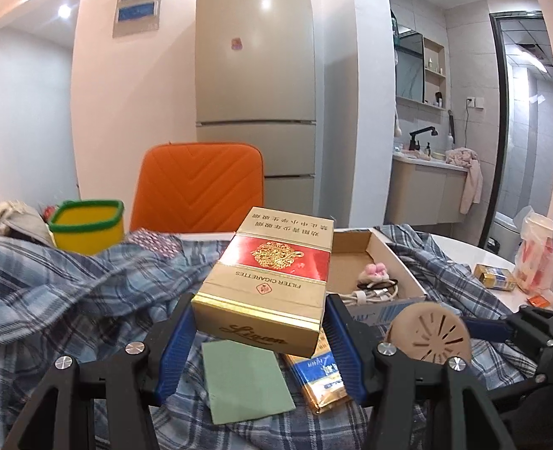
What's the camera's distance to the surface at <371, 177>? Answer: 129.8 cm
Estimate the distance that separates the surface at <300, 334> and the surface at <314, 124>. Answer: 110.4 cm
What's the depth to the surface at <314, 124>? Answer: 107.3 cm
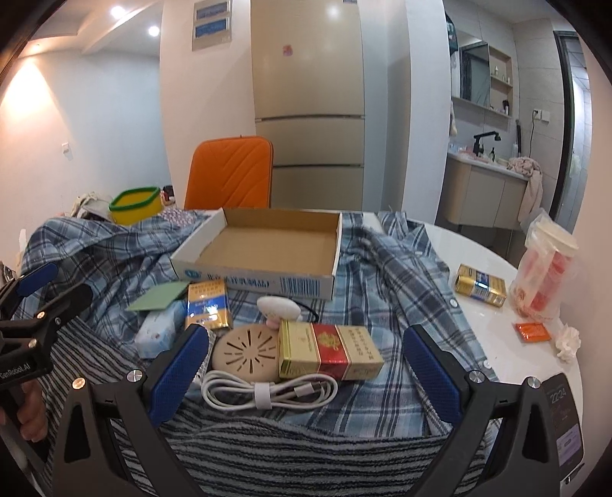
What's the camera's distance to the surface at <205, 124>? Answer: 139.3 cm
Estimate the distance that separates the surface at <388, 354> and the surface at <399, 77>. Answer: 144.1 cm
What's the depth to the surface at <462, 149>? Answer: 128.5 cm
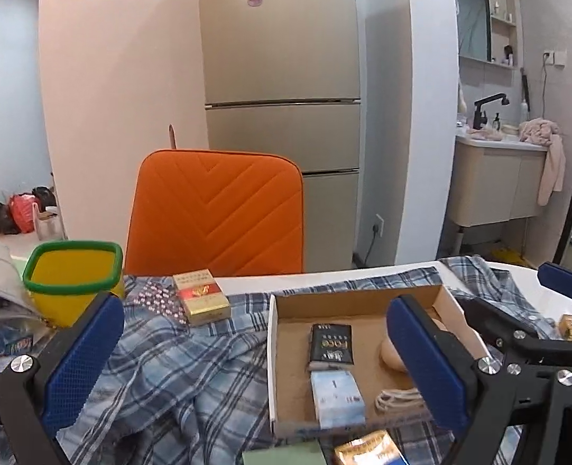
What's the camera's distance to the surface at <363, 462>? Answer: 22.2 cm
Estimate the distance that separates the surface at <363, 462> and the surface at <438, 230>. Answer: 134.3 cm
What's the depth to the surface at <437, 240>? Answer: 141.1 cm
